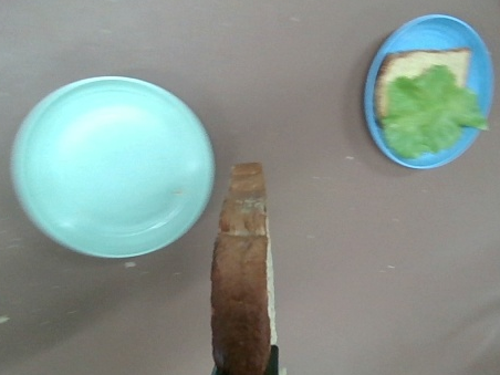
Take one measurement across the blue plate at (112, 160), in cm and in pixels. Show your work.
Actual size ≈ 19.7 cm
Edge pixels: (112, 76), (112, 257)
Apparent size = 257 - 76 = 181 px
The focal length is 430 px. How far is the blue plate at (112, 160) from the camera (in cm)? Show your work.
Distance = focal length × actual size / apparent size = 430 × 19.7 / 181 = 46.8 cm
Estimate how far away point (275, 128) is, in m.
0.532
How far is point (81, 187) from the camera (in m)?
0.469
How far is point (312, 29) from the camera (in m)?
0.512
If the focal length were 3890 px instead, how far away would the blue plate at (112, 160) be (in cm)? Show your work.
Distance = focal length × actual size / apparent size = 3890 × 19.7 / 181 = 423.4 cm
